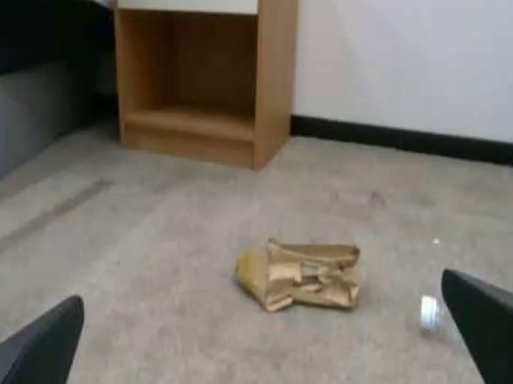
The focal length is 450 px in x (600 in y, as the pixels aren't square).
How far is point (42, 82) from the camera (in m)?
1.15
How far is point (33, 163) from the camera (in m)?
1.10
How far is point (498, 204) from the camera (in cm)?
97.3
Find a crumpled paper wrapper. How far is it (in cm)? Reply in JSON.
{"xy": [299, 276], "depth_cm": 64.1}
